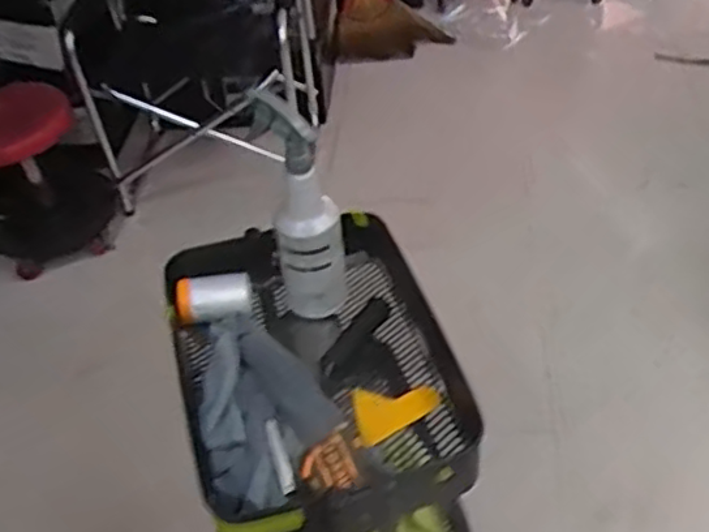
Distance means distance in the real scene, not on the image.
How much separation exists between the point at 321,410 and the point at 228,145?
1.643 metres

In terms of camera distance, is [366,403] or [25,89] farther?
[25,89]

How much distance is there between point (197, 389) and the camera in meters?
1.001

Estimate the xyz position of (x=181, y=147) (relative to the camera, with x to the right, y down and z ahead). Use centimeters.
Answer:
(-52.5, -35.9, 239.5)

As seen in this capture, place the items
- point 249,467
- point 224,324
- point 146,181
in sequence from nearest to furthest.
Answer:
point 249,467 → point 224,324 → point 146,181

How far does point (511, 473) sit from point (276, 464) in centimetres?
113.5

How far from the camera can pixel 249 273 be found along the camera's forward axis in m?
1.102

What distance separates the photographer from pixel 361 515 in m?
0.804

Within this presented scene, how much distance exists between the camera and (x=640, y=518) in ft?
5.867

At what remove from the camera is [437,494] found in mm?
835

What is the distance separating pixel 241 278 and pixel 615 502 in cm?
119.5

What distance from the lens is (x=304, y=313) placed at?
1091 mm

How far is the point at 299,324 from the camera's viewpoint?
1.111 m

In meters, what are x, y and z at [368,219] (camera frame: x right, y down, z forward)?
(0.020, -0.067, 1.137)

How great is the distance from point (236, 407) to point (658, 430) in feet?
4.722

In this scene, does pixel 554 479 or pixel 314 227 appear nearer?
pixel 314 227

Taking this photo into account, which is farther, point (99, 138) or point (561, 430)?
point (99, 138)

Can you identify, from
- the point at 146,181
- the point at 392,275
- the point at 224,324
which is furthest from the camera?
the point at 146,181

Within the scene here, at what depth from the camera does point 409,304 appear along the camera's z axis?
1.112 metres

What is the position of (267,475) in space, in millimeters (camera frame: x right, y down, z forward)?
(-96, 233, 871)

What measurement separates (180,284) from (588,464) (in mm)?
1223

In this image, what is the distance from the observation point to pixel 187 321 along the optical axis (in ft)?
3.523

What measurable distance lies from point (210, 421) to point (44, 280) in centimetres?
170.6
